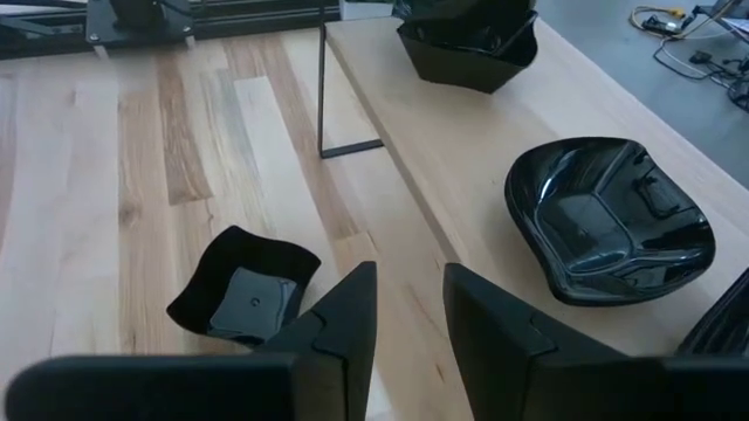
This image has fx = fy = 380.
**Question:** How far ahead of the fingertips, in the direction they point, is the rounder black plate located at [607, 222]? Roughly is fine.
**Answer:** 7 centimeters.

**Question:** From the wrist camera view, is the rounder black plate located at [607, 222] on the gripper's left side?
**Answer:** No.

